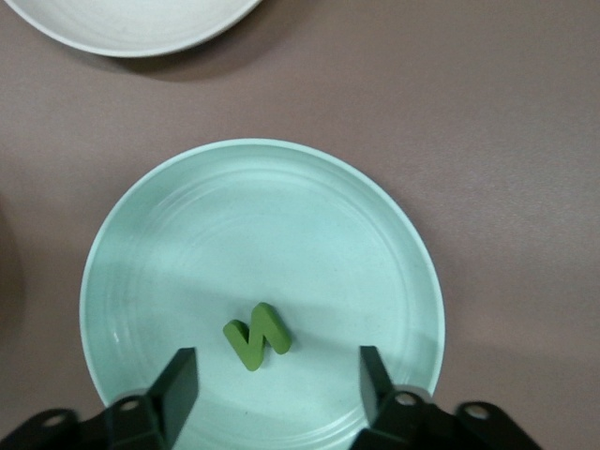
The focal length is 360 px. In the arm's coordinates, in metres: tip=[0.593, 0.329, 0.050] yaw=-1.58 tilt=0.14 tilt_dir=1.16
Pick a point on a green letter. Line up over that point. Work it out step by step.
Green letter: at (255, 336)
Going straight down, the gripper lands at: (293, 324)
Gap right in the image ~ -0.021 m
Gap up in the image ~ -0.005 m
Image right, in the arm's axes = (cos(yaw), sin(yaw)) = (cos(-1.58), sin(-1.58)) = (-0.009, -1.000)
Image up, in the arm's axes = (-sin(yaw), cos(yaw)) = (1.000, -0.009)
Move = gap right * image right + gap up * image up = -0.021 * (-0.009, -1.000) + (-0.005) * (1.000, -0.009) = (-0.005, 0.021) m
Target = tip + move = (0.593, 0.329) + (-0.005, 0.021) = (0.588, 0.350) m
Length of the move = sqrt((-0.005)**2 + 0.021**2) = 0.022 m
Lined up before moving (within 0.02 m)? 0.022 >= 0.02, so no
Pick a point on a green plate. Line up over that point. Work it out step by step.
Green plate: at (142, 235)
Going straight down, the gripper lands at: (293, 324)
Gap right in the image ~ -0.086 m
Gap up in the image ~ 0.052 m
Image right, in the arm's axes = (cos(yaw), sin(yaw)) = (cos(-1.58), sin(-1.58)) = (-0.009, -1.000)
Image up, in the arm's axes = (-sin(yaw), cos(yaw)) = (1.000, -0.009)
Move = gap right * image right + gap up * image up = -0.086 * (-0.009, -1.000) + 0.052 * (1.000, -0.009) = (0.053, 0.086) m
Target = tip + move = (0.593, 0.329) + (0.053, 0.086) = (0.646, 0.415) m
Length of the move = sqrt(0.053**2 + 0.086**2) = 0.101 m
Lined up before moving (within 0.02 m)? 0.101 >= 0.02, so no
